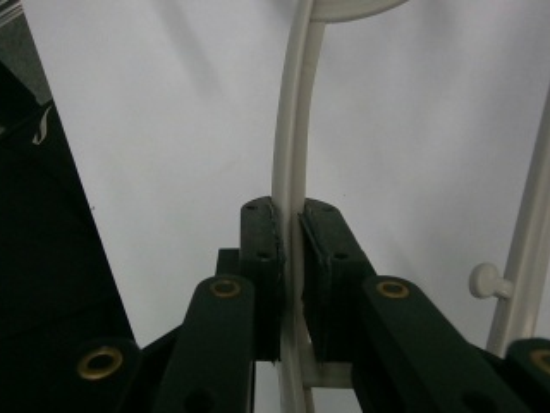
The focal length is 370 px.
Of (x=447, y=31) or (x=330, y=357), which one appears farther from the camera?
(x=447, y=31)

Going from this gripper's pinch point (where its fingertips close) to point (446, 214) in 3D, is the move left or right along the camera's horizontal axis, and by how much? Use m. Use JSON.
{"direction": "right", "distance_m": 0.064}

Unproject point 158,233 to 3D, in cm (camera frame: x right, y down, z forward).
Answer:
(-5.3, 1.2, 16.6)

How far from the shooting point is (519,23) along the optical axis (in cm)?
16.3

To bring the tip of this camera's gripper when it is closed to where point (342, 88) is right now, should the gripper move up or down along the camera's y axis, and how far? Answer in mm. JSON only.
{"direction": "up", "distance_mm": 61}

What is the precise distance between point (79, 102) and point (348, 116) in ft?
0.451

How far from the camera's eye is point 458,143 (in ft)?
0.511

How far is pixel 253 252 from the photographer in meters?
0.078

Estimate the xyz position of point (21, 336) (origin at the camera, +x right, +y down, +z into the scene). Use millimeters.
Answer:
(-140, 72, 196)

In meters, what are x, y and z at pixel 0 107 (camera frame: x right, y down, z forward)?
(-0.335, -0.121, 0.434)

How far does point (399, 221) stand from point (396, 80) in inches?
2.47

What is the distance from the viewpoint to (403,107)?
16.3cm

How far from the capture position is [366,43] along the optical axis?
172mm

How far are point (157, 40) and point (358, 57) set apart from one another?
103mm

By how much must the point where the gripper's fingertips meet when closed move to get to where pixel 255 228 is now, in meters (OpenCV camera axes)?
(-0.007, -0.004, -0.027)

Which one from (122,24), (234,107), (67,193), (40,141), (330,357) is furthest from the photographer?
(40,141)

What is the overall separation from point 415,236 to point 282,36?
0.364 ft

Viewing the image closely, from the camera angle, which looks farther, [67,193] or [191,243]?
[67,193]

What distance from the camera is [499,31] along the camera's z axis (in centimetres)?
16.4

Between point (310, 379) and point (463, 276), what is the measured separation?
88mm

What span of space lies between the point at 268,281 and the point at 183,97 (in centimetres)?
13.3

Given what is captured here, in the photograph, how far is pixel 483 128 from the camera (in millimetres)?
156

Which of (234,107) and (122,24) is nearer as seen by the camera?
(234,107)

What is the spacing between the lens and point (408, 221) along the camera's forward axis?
5.97 inches

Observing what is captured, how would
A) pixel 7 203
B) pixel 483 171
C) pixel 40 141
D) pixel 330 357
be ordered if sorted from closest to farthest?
1. pixel 330 357
2. pixel 483 171
3. pixel 7 203
4. pixel 40 141

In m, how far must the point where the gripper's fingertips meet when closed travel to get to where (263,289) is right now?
0.038

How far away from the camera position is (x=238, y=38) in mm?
184
